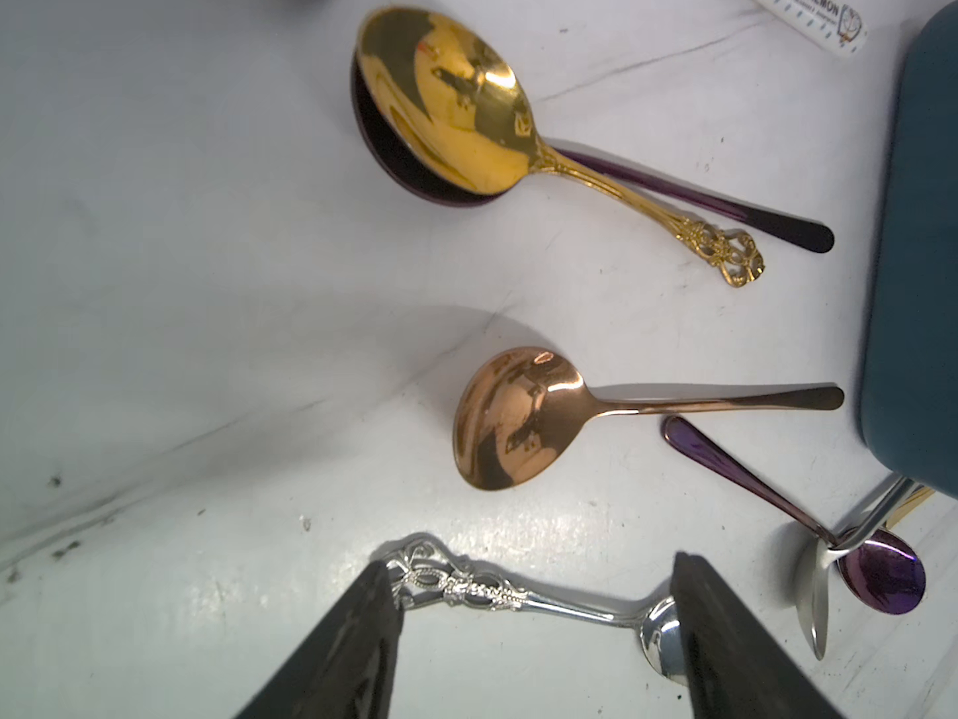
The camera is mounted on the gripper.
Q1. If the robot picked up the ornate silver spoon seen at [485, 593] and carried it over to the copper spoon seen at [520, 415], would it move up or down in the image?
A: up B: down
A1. A: up

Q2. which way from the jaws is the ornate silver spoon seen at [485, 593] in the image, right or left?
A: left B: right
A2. A: left

